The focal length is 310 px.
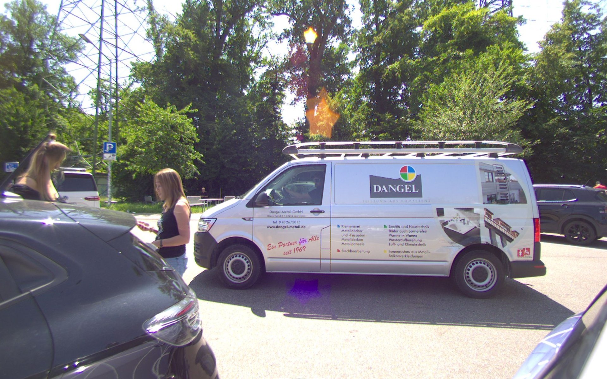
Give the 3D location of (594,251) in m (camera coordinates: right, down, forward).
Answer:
(6.83, 1.46, 7.26)

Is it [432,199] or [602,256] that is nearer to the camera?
[432,199]

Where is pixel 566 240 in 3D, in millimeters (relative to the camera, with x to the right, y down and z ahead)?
(7528, 1493, 8840)

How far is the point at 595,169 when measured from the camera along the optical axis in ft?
63.9

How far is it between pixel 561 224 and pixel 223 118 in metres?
24.0

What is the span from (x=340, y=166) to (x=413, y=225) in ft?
4.19

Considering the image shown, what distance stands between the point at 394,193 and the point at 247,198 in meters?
2.10

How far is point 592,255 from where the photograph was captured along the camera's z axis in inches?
271

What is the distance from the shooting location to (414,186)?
4408 mm

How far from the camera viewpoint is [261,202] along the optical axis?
14.4 ft

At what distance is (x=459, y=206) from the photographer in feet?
14.1

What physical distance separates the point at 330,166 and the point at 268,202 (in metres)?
1.01

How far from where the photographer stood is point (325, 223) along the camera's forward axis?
4.45 meters

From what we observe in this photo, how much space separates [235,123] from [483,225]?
93.4 feet

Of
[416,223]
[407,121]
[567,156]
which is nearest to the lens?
[416,223]

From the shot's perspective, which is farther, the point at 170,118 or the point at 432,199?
the point at 170,118

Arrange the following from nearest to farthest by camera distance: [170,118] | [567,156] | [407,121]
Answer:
1. [170,118]
2. [567,156]
3. [407,121]

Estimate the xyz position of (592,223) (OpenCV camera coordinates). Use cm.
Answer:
(770, 94, 823)

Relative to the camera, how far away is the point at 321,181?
4818 millimetres

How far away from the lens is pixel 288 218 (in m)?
4.50

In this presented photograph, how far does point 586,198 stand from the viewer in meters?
8.41

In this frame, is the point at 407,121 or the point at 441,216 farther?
the point at 407,121

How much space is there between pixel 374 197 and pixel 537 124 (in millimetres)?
21308
